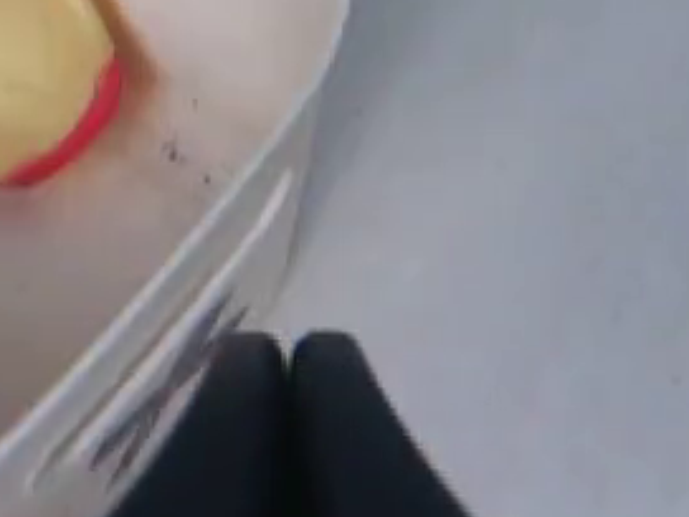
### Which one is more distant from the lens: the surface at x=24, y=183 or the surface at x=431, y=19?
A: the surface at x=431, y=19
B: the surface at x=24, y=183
A

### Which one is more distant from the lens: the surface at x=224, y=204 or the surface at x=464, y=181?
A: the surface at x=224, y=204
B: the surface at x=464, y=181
B

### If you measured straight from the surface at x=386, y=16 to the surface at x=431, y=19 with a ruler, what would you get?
1.5cm

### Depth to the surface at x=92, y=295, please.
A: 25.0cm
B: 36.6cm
B

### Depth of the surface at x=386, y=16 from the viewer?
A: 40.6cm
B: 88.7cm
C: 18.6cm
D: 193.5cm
A

